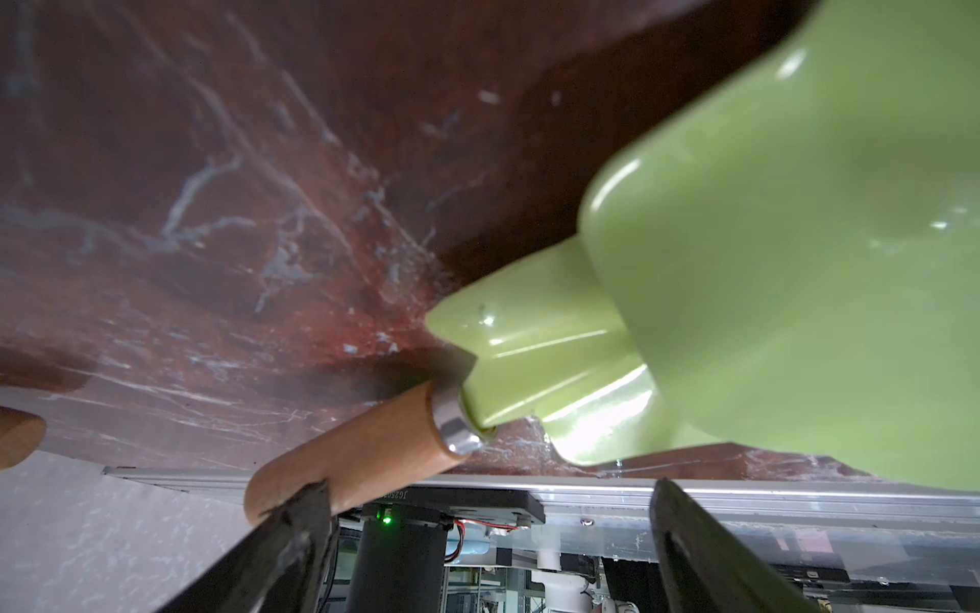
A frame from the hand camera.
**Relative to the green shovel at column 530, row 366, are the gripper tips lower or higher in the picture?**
lower

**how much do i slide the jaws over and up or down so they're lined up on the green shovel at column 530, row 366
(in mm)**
9 millimeters right, 43 millimeters up

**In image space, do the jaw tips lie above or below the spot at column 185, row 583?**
above

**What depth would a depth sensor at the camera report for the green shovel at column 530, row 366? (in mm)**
76 millimeters

